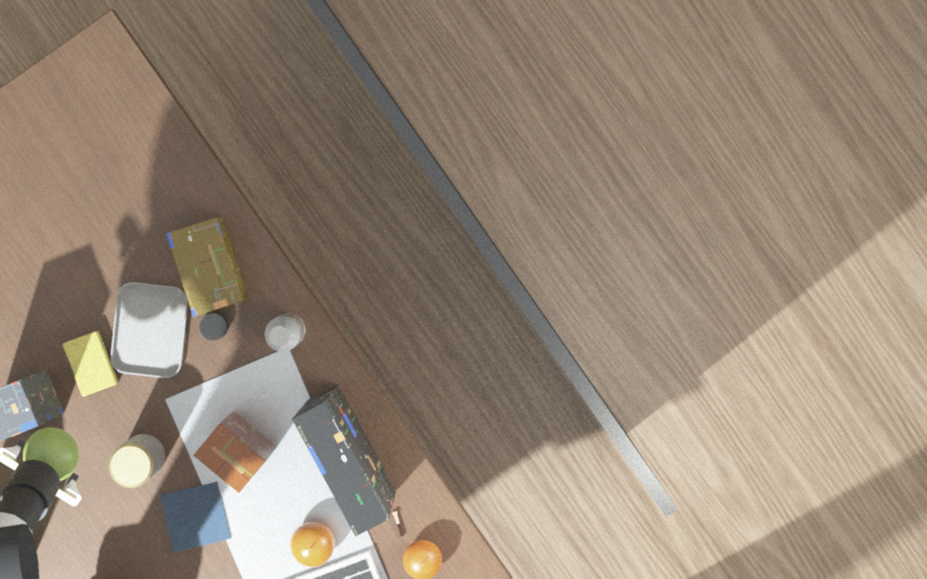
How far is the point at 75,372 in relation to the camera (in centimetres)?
296.4

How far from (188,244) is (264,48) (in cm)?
80.3

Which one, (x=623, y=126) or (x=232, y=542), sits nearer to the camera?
(x=232, y=542)

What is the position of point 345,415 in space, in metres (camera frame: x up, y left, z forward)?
(-0.184, 0.174, 2.863)

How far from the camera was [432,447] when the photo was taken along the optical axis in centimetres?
365.7

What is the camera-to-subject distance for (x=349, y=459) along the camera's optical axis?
2.727m

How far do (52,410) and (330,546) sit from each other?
46.5 centimetres

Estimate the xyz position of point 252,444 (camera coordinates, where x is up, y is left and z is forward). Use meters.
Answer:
(-0.227, 0.310, 2.866)

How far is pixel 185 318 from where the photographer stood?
297.1 cm

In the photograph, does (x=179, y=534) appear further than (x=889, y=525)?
No

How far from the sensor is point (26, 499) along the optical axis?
262.7cm

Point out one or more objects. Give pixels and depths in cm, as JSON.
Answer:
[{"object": "sponge", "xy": [90, 362], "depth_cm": 296.4}, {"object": "tile", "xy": [195, 517], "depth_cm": 299.4}]

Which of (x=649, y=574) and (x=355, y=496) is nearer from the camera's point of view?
(x=355, y=496)

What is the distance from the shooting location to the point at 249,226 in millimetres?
2979

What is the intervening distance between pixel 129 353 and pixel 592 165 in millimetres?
1045

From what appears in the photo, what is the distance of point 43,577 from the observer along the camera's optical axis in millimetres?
3006

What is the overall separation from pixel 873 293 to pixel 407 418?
2.960ft

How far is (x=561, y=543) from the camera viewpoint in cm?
366.4
